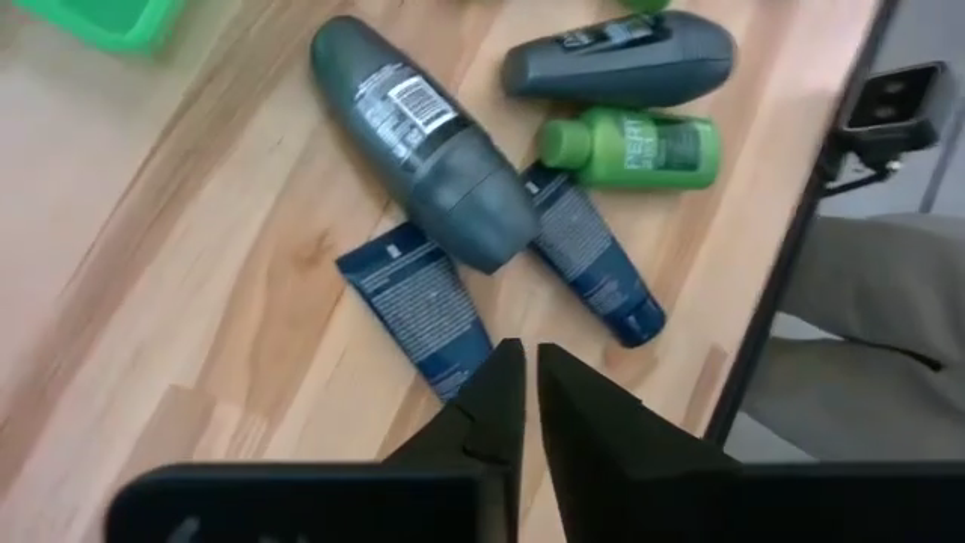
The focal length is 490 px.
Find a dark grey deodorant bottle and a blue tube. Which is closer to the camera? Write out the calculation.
Dark grey deodorant bottle: pixel (447, 174), depth ~ 17.9 cm
Blue tube: pixel (578, 248), depth ~ 23.2 cm
Depths: 17.9 < 23.2
Closer to the camera: dark grey deodorant bottle
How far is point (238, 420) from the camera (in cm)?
19.3
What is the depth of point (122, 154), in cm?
17.1
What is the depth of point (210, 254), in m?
0.184
